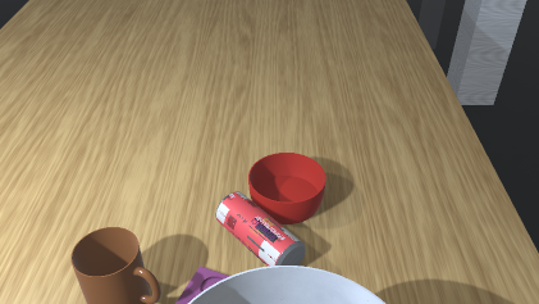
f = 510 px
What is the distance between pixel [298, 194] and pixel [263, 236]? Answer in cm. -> Roughly 14.3 cm
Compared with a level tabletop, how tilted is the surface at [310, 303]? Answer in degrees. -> Roughly 84 degrees
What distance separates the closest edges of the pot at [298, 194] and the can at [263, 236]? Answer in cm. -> Roughly 0.7 cm
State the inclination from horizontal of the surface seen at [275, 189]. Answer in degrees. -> Roughly 0 degrees
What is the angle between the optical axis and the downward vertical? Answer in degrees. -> Roughly 52 degrees
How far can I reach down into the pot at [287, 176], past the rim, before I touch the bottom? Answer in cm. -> Roughly 4.2 cm
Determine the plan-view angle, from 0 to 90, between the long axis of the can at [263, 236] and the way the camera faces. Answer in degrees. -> Roughly 41 degrees
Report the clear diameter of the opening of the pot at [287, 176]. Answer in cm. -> Roughly 11.1 cm
